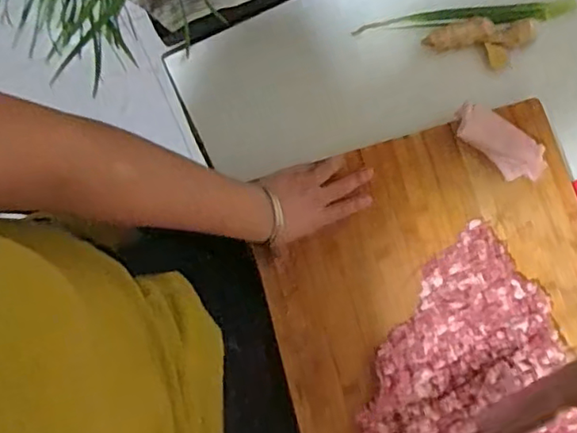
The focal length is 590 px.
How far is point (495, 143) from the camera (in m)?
0.66
